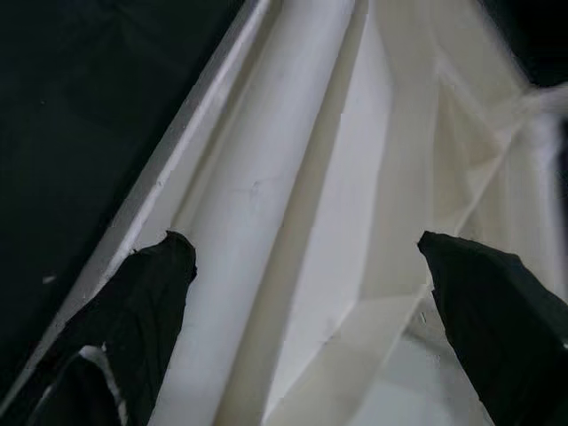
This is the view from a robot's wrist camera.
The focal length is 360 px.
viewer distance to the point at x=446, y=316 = 3.5 inches
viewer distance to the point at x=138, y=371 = 2.7 inches
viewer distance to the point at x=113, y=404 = 2.4 inches
